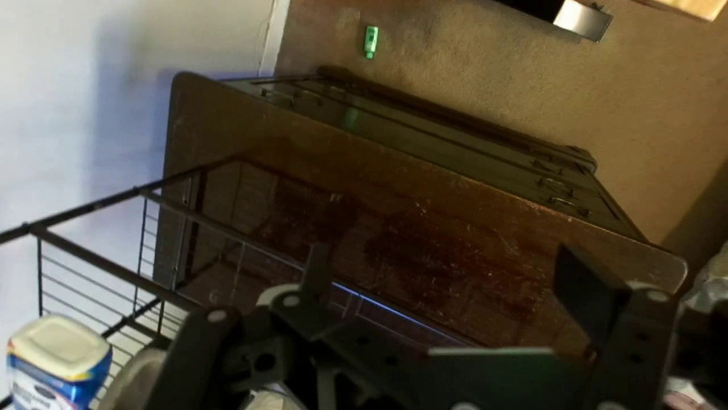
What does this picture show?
A robot gripper is in front of a dark wooden dresser with a worn top, beside a black wire rack in a carpeted room.

is the point at x=453, y=184 closer than 50 cm to the camera
no

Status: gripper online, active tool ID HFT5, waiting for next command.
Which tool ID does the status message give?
HFT5

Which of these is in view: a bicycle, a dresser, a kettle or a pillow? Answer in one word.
Dresser

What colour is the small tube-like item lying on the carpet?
Green

